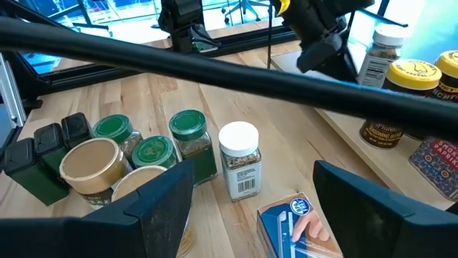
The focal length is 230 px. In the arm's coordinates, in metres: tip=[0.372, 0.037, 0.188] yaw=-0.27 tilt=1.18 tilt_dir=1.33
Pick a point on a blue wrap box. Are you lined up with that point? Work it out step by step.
Blue wrap box: at (292, 222)
Where the gripper would land if it went straight down: below the image
Gap right in the image ≈ 0.039 m
Gap up in the image ≈ 0.039 m
Image right, in the arm's axes = (cos(yaw), sin(yaw)) = (cos(-0.27), sin(-0.27)) = (0.964, -0.267)
Image up, in the arm's axes = (-sin(yaw), cos(yaw)) = (0.267, 0.964)
Move = gap right × image right + gap up × image up = 0.039 × (0.964, -0.267) + 0.039 × (0.267, 0.964) = (0.048, 0.027) m
Goal = tip + move = (0.372, 0.037) + (0.048, 0.027) = (0.420, 0.064) m
Length of the move = √(0.048² + 0.027²) = 0.055 m
Lined up (within 0.02 m)? 0.055 ≥ 0.02, so no
